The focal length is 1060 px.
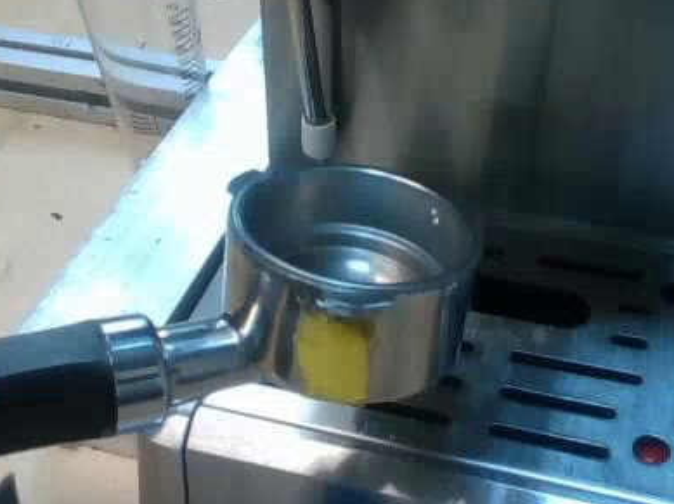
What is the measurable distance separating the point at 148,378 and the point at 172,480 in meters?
0.112

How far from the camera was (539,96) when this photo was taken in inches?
13.92

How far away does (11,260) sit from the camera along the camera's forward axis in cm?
48.2

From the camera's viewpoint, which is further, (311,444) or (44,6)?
(44,6)

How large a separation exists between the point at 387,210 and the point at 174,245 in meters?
0.139

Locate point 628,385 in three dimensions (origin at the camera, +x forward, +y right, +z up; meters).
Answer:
(0.330, 0.092, -0.042)

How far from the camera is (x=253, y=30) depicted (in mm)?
516

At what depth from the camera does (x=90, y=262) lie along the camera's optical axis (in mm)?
400

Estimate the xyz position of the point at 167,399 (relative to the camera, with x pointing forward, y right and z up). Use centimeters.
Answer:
(24.2, -3.9, -3.4)

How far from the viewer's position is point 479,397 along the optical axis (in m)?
0.331

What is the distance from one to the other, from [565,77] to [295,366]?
153mm

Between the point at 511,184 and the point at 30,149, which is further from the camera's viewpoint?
the point at 30,149

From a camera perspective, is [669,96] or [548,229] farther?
[548,229]

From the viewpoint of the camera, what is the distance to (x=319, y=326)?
0.240 metres

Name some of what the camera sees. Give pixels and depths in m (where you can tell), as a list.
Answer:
- steam wand [305,28]: 0.358 m
- drip tray [629,425]: 0.318 m
- measuring glass [139,18]
- metal holder [350,277]

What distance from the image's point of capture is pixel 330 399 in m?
0.252

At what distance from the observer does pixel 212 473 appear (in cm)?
33.2

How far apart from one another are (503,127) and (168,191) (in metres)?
0.140
